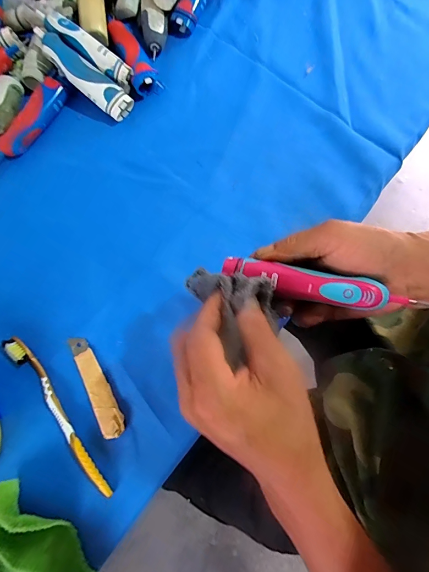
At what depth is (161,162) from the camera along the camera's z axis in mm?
408

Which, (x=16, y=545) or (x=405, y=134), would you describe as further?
(x=405, y=134)

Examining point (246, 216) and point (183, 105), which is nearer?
point (246, 216)

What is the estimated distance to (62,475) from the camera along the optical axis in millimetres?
321

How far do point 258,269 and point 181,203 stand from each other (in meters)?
0.167

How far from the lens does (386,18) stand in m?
0.451

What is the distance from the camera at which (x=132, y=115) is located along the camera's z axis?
43.2 centimetres

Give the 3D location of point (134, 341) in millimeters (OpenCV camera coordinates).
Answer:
(-85, 59, 356)

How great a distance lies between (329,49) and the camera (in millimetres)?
435

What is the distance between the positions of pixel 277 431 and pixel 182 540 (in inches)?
33.13

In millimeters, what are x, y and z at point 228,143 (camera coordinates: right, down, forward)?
(17, -175, 412)

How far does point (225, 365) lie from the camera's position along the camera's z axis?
209 millimetres

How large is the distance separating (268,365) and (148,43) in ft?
1.484

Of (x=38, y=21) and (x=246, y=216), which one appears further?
(x=38, y=21)

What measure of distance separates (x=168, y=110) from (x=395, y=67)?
0.299m

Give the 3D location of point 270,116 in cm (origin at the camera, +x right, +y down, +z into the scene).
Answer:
(7.1, -21.5, 42.3)

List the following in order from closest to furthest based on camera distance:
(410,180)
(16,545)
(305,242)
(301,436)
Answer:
(301,436) → (305,242) → (16,545) → (410,180)

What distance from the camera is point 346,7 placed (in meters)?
0.458

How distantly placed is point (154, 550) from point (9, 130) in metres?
0.952

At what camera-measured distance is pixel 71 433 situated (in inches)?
12.81

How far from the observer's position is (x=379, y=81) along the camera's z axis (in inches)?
16.86

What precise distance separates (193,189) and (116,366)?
0.713 feet

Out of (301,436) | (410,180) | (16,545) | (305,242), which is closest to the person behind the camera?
(301,436)
